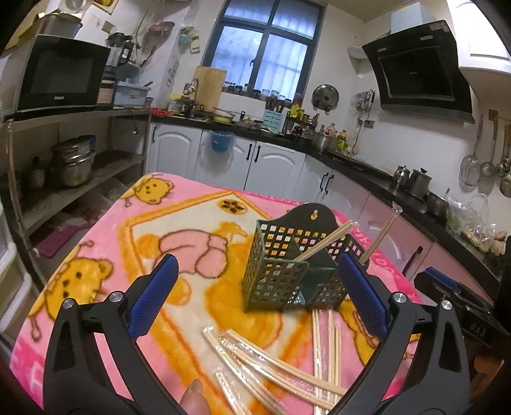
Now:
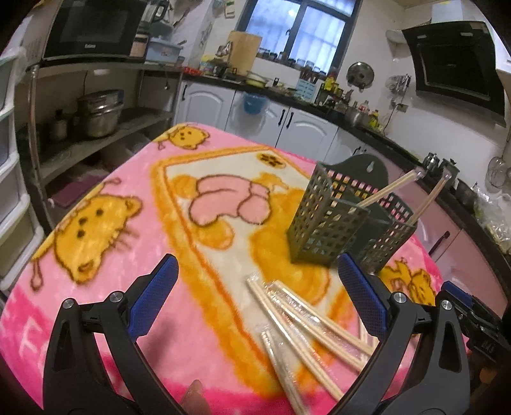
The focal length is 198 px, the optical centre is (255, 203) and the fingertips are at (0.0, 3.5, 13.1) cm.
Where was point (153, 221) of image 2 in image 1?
[122, 282]
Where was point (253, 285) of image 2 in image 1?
[207, 334]
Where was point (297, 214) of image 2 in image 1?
[247, 267]
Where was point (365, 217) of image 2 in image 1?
[305, 269]
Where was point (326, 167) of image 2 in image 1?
[267, 223]
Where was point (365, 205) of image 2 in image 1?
[305, 257]
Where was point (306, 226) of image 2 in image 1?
[251, 281]
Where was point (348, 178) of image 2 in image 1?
[292, 229]
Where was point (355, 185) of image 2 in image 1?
[301, 234]
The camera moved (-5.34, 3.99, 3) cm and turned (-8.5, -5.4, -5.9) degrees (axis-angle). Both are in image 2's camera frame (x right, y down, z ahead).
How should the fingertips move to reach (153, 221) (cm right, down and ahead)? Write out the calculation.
In image 1: (122, 282)
Lens distortion: too large to triangulate
Depth ≈ 23.6 cm
Right of the camera ≈ -13.6 cm
Down from the camera ≈ 2.4 cm
Offset = (right, down, depth) - fingertips = (-13.6, 2.4, 23.6) - (0.0, 3.5, 13.1) = (-13.6, -1.1, 10.5) cm
Would closing now pinch that exact spot? no
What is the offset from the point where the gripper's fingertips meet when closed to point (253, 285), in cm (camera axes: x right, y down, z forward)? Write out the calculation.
In image 1: (207, 334)
Lens distortion: too large to triangulate
Depth ≈ 20.6 cm
Right of the camera ≈ -0.2 cm
Down from the camera ≈ 9.1 cm
Offset = (right, down, depth) - fingertips = (-0.2, 9.1, 20.6) - (0.0, 3.5, 13.1) = (-0.2, 5.6, 7.5) cm
Would closing now pinch that exact spot? no
